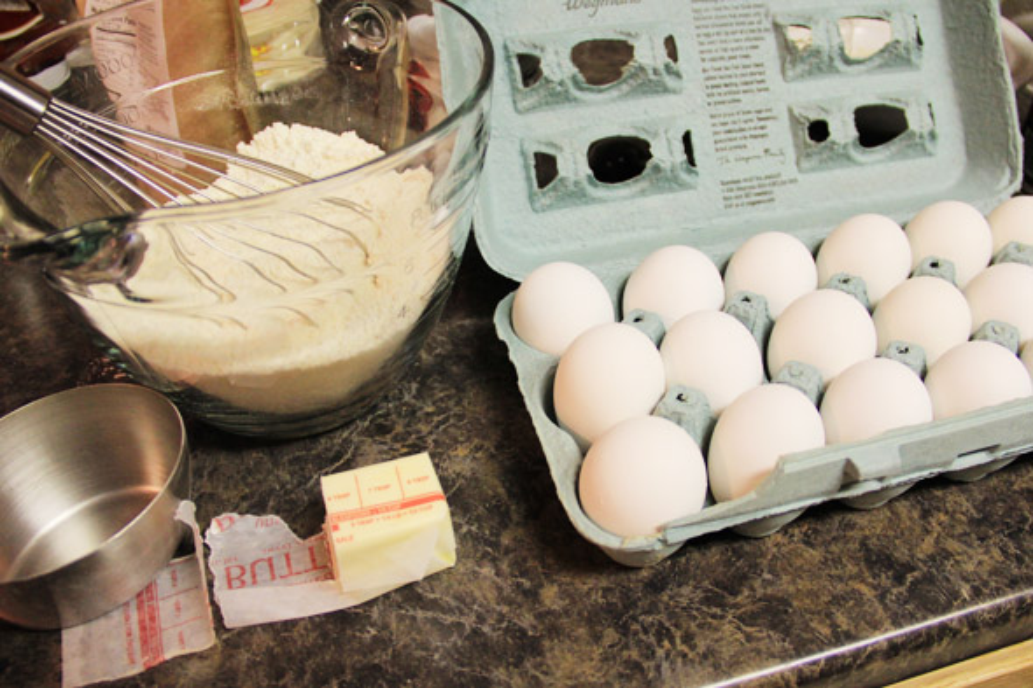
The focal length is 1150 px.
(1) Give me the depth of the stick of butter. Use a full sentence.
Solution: The z-distance from the camera to the stick of butter is 397 mm.
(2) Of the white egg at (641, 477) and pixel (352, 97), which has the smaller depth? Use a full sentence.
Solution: Of pixel (352, 97) and the white egg at (641, 477), the one nearer the lens is the white egg at (641, 477).
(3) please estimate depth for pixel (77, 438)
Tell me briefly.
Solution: Along the camera's viewing axis, pixel (77, 438) is 445 mm out.
